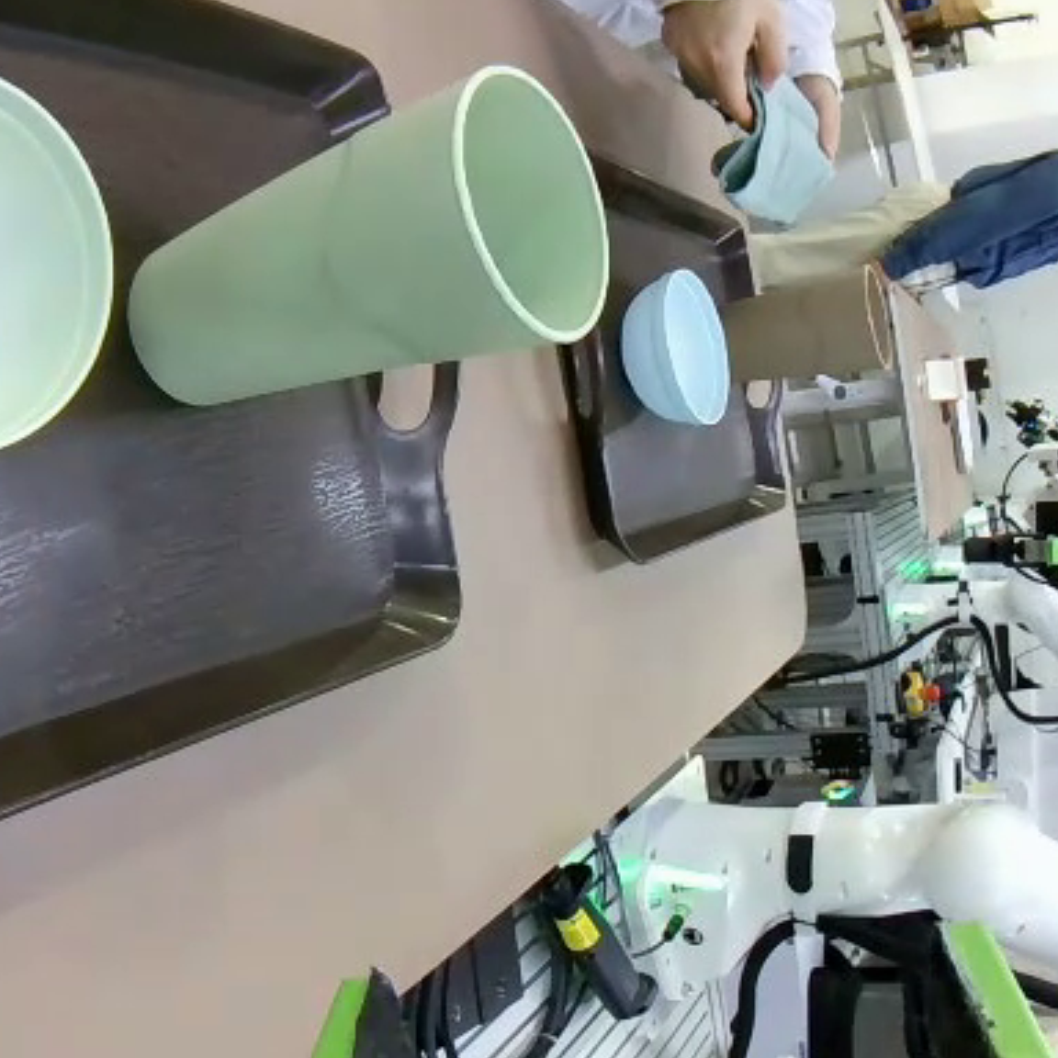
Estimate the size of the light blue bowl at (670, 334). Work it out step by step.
Actual size ≈ 11.4 cm
Edges: (659, 279), (688, 423)
Size in pixels = √((688 − 659)² + (423 − 279)²) = 147 px
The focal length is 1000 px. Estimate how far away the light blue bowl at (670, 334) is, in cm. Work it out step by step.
Distance = focal length × actual size ÷ size in pixels = 1000 × 11.4 ÷ 147 = 77.6 cm
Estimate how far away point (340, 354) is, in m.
0.330
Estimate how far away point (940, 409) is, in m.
2.920
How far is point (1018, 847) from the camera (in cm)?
93.1
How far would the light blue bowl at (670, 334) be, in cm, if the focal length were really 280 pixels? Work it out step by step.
Distance = focal length × actual size ÷ size in pixels = 280 × 11.4 ÷ 147 = 21.7 cm
